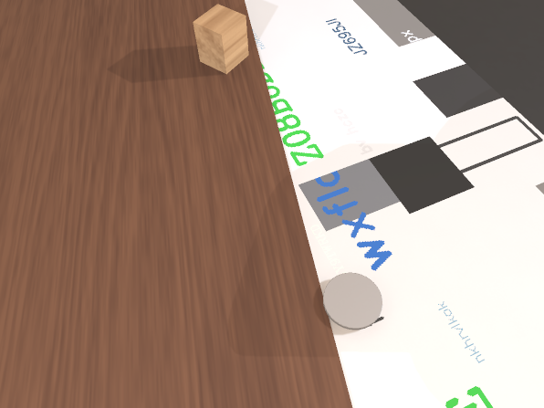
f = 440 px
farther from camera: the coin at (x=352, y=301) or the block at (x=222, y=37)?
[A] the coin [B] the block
B
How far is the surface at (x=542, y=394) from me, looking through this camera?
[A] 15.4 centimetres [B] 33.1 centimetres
A
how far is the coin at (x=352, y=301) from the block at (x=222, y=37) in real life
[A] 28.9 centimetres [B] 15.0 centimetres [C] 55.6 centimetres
B
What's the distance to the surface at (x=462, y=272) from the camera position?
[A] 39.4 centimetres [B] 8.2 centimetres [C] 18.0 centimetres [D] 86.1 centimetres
C
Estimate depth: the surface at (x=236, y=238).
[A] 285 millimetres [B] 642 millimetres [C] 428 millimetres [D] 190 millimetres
D
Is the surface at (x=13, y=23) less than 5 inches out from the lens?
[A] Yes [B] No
B
